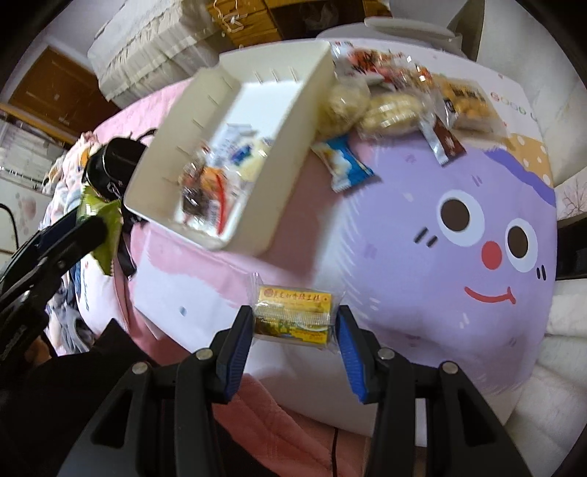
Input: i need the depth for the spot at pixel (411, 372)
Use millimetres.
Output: 66 mm.
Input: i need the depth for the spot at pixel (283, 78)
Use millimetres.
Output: 304 mm.
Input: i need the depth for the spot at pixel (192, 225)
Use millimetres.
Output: 314 mm.
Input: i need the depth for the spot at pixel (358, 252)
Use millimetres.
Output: 235 mm.
